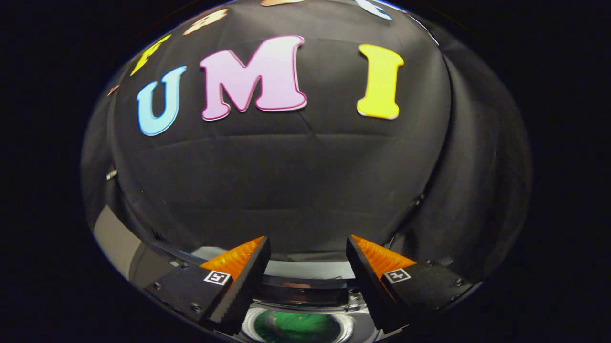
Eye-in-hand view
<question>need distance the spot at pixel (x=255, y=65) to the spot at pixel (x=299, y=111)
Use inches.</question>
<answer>9.5 in</answer>
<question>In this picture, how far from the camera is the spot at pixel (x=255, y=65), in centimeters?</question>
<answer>33.5 cm</answer>
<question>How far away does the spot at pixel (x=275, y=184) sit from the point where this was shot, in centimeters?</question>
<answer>58.2 cm</answer>
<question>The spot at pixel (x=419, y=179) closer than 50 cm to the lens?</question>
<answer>nope</answer>
